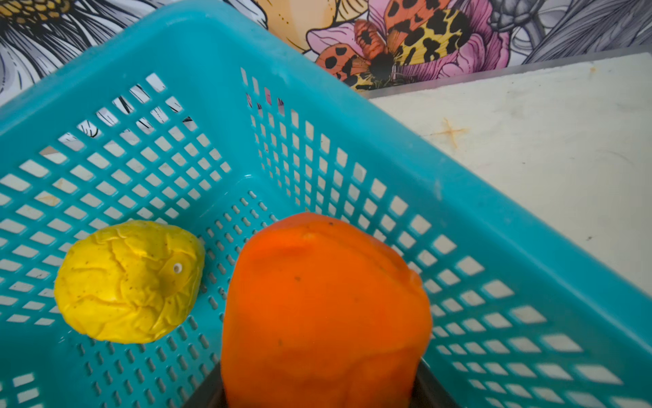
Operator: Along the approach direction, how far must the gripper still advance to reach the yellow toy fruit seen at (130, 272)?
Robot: 3.3cm.
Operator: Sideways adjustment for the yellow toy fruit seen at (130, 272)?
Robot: Left by 9.7cm.
